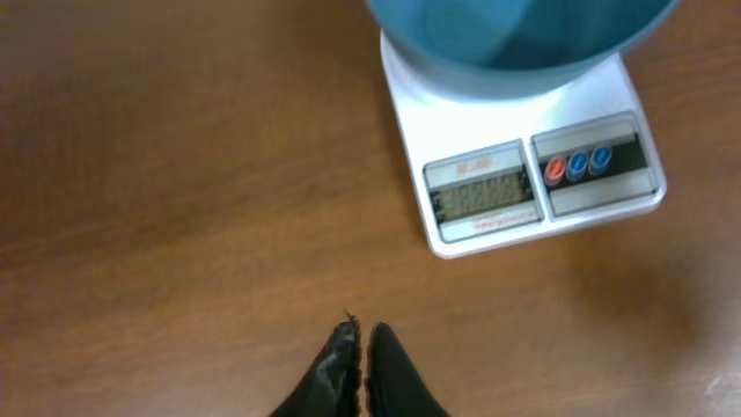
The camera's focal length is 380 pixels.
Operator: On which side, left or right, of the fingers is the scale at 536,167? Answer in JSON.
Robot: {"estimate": "right"}
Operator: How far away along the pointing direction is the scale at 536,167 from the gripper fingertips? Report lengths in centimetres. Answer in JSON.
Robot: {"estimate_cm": 16.5}
